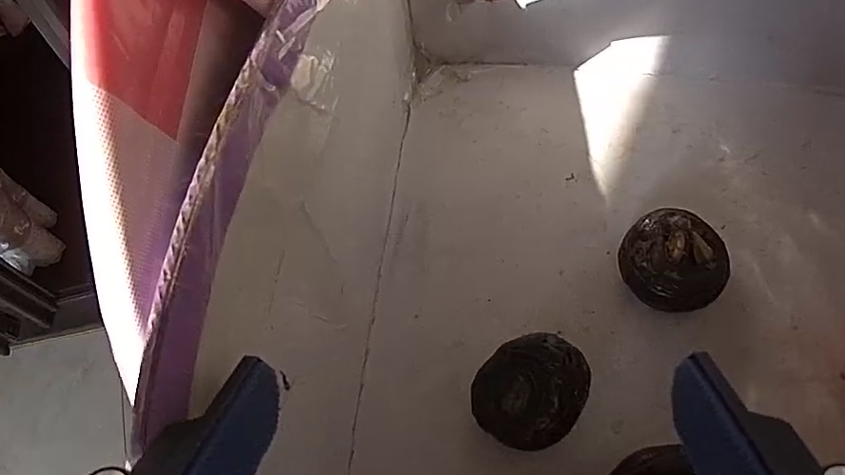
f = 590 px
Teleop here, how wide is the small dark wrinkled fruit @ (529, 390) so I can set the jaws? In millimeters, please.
about 36 mm
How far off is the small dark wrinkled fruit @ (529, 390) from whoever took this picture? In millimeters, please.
about 183 mm
